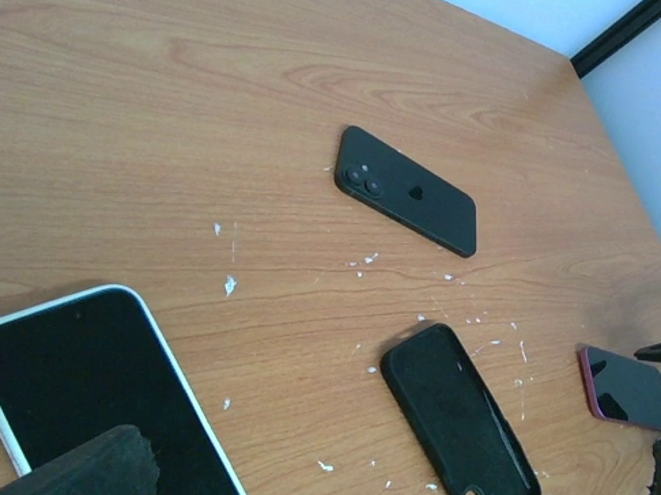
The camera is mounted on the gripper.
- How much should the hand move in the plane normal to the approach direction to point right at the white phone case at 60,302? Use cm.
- The gripper should go 16.0 centimetres to the left and 4.8 centimetres down.
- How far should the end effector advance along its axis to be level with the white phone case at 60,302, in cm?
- 14.3 centimetres more.
